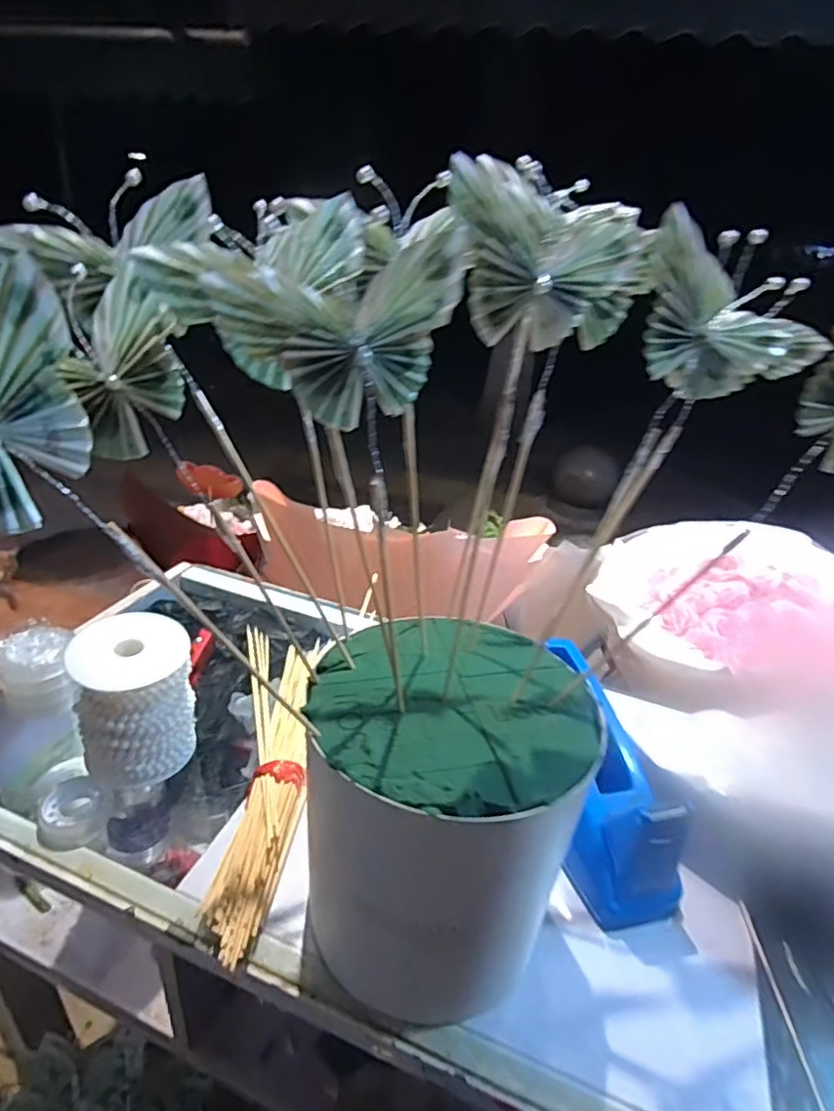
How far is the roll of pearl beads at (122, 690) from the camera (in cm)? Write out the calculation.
Endpoints: (129, 612), (129, 789)
Physical size ≈ 14.8 cm
Apparent size = 789 - 612 = 177 px
Focal length ≈ 600 px
Depth = focal length × physical size / apparent size = 600 × 14.8 / 177 = 50.2 cm
